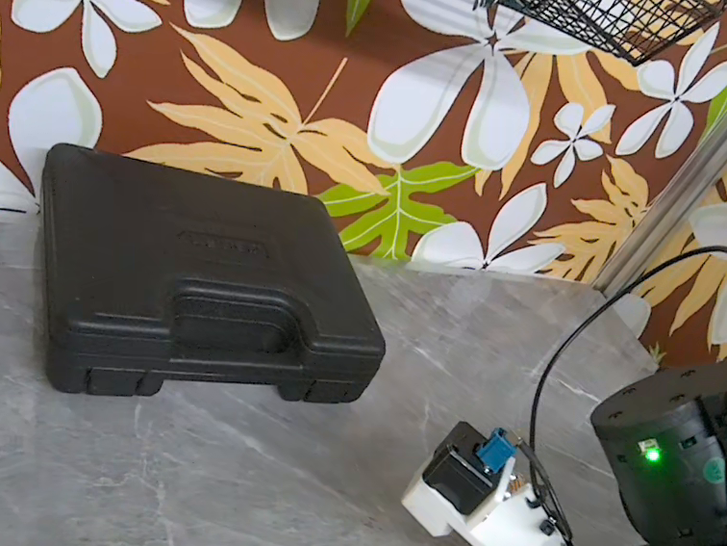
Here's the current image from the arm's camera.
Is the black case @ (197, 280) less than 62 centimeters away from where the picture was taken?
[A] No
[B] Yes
[B] Yes

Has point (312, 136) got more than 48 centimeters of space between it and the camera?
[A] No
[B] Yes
[B] Yes

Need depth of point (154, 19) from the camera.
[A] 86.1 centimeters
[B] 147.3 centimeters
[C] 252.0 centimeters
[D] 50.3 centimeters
[D] 50.3 centimeters

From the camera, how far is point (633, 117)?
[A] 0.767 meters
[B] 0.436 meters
[A] 0.767 meters

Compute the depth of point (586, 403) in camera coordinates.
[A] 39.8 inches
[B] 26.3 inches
[B] 26.3 inches

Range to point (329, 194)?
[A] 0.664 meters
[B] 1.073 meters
[A] 0.664 meters

